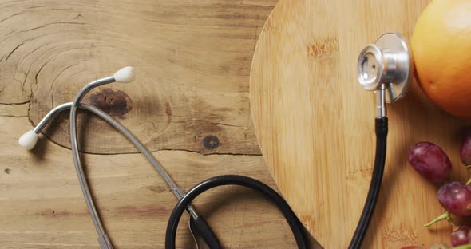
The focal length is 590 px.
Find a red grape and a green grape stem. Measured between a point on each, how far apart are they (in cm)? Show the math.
Red grape: at (429, 161), depth ≈ 36.4 cm
Green grape stem: at (442, 218), depth ≈ 36.2 cm
Offset across the image ≈ 3.5 cm
Depth offset = 36.4 - 36.2 = 0.2 cm
Distance = √(offset across the image² + depth offset²) = √(3.5² + 0.2²) = 3.5 cm
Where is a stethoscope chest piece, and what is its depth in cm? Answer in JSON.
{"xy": [386, 66], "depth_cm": 35.6}
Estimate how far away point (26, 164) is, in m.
0.458
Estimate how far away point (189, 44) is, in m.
0.463
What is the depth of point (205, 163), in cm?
45.8
